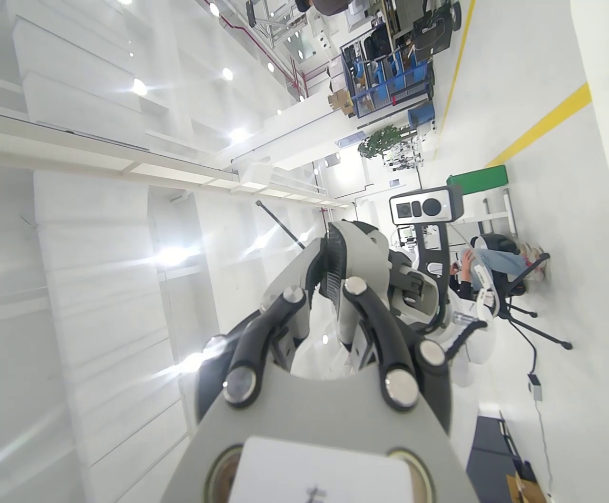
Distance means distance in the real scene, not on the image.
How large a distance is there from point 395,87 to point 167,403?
707.8 centimetres

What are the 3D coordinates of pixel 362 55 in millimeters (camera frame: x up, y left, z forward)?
(3400, -746, 4002)

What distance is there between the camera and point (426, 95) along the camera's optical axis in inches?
171.80

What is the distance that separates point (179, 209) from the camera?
4.27 m

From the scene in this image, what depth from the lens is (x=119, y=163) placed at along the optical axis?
3344 mm

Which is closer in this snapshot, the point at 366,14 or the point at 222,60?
the point at 366,14

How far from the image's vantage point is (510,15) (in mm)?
1539

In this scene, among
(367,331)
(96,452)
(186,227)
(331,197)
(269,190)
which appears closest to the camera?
(367,331)

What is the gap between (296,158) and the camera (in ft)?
19.27

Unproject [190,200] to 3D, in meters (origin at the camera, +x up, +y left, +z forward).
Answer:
(0.701, 2.697, 4.293)

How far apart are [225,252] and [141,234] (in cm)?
146.5

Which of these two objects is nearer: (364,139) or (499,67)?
(499,67)

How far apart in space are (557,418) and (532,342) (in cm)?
65.1

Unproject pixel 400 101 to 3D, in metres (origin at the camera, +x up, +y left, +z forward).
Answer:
(2.820, -1.639, 4.469)

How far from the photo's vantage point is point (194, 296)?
4.17 m

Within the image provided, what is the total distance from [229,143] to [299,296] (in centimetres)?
597.5

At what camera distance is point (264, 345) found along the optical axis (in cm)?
6.9

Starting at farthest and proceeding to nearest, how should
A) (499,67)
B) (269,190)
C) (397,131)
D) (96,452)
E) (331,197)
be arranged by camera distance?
(331,197), (269,190), (397,131), (96,452), (499,67)

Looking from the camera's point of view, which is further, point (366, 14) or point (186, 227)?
point (186, 227)

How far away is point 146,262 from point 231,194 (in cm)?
225.5

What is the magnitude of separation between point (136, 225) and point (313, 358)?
531.2 cm

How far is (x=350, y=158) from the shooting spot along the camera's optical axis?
7.20 m

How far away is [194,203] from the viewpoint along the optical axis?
427.3 cm
